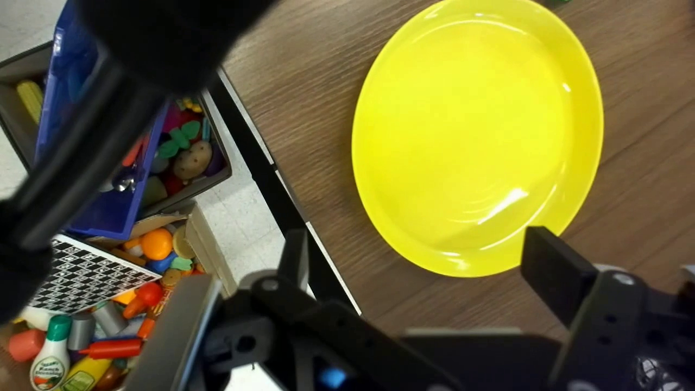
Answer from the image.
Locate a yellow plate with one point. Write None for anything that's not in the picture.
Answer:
(477, 136)
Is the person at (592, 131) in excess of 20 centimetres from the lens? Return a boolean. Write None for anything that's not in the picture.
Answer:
None
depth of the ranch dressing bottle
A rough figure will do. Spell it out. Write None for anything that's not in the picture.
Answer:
seventy-four centimetres
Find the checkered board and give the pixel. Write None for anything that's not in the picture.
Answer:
(92, 277)
